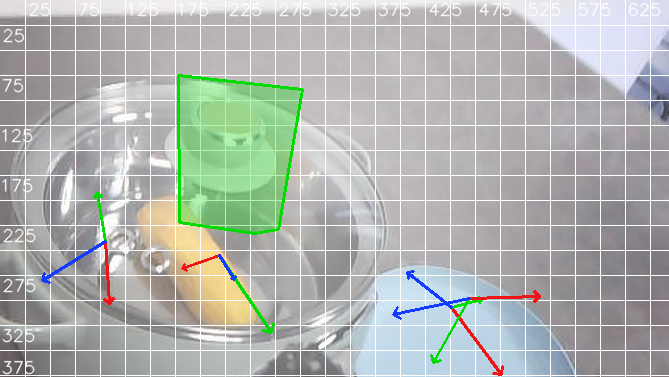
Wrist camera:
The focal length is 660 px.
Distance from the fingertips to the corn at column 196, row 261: 12.7 in.
